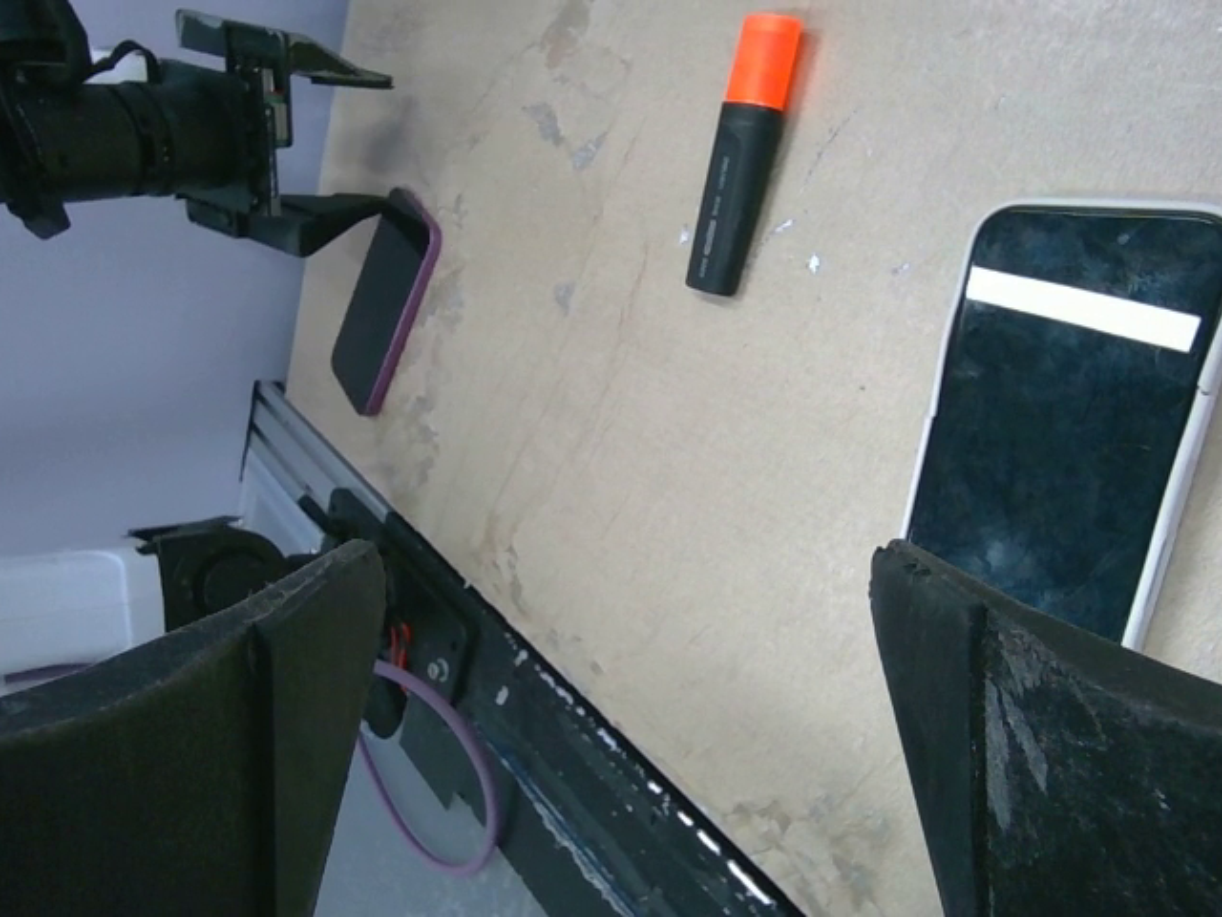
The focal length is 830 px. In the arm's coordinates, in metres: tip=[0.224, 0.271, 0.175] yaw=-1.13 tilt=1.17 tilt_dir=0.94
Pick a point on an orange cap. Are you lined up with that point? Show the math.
Orange cap: pixel (770, 39)
Spot straight below the gripper: (1003, 536)
Gap right in the picture ~ -0.079 m
Gap up in the picture ~ 0.184 m
Picture right, in the arm's axes = (cos(yaw), sin(yaw)) = (cos(-1.13), sin(-1.13)) = (0.427, -0.904)
Picture up, in the arm's axes = (-sin(yaw), cos(yaw)) = (0.904, 0.427)
Move = gap right * picture right + gap up * picture up = -0.079 * (0.427, -0.904) + 0.184 * (0.904, 0.427) = (0.133, 0.150) m
New position = tip + move = (0.224, 0.271) + (0.133, 0.150) = (0.357, 0.421) m
Length of the move = sqrt(0.133**2 + 0.150**2) = 0.200 m
Lined up (within 0.02 m)? 0.200 >= 0.02, so no
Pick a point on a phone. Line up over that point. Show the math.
Phone: pixel (1106, 281)
Spot straight below the gripper: (1003, 536)
Gap right in the picture ~ 0.031 m
Gap up in the picture ~ 0.071 m
Picture right, in the arm's axes = (cos(yaw), sin(yaw)) = (cos(-1.13), sin(-1.13)) = (0.427, -0.904)
Picture up, in the arm's axes = (-sin(yaw), cos(yaw)) = (0.904, 0.427)
Move = gap right * picture right + gap up * picture up = 0.031 * (0.427, -0.904) + 0.071 * (0.904, 0.427) = (0.077, 0.002) m
New position = tip + move = (0.224, 0.271) + (0.077, 0.002) = (0.301, 0.273) m
Length of the move = sqrt(0.077**2 + 0.002**2) = 0.077 m
Lined up before the move (within 0.02 m)? 0.077 >= 0.02, so no
